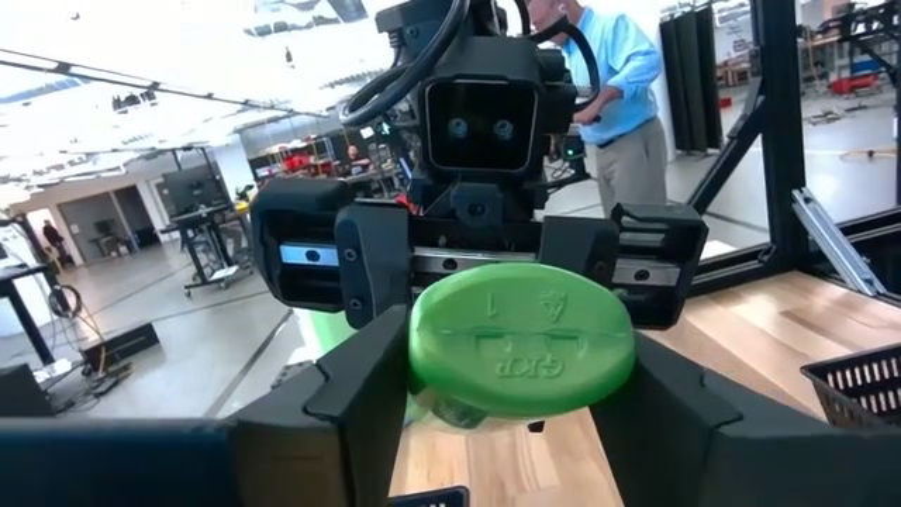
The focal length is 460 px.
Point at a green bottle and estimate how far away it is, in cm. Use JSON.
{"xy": [524, 338], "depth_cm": 7.8}
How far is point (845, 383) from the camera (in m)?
0.347
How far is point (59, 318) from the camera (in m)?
4.142
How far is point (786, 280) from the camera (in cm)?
59.5
